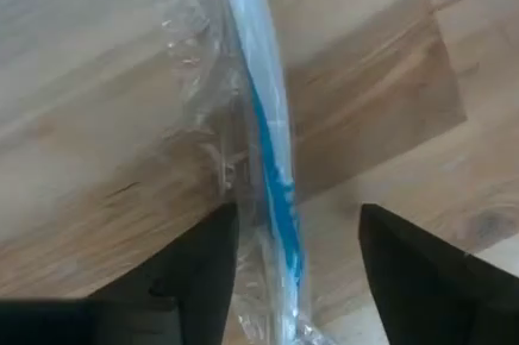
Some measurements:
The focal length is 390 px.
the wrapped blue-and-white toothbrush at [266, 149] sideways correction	Left 1.1 cm
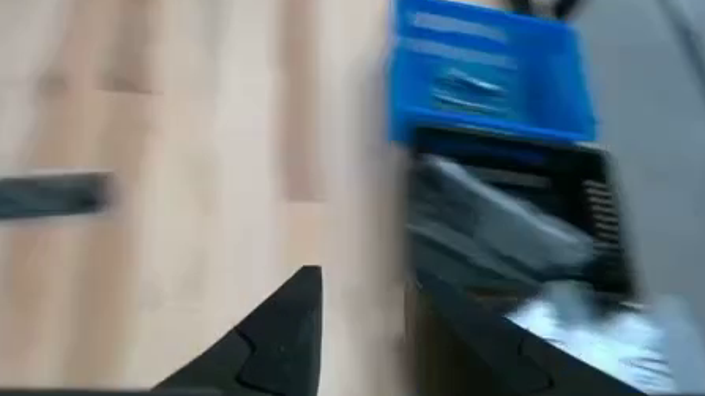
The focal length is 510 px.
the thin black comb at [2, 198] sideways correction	Left 21.2 cm
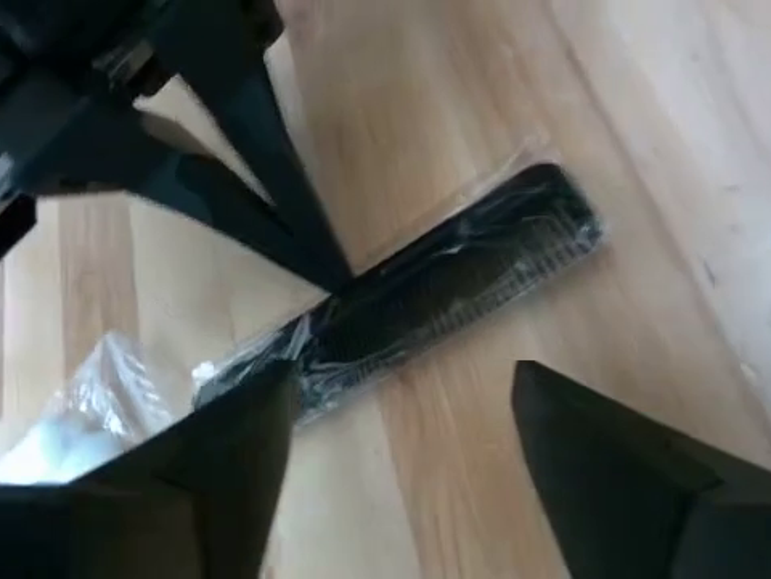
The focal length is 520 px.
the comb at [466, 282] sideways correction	Right 1.5 cm
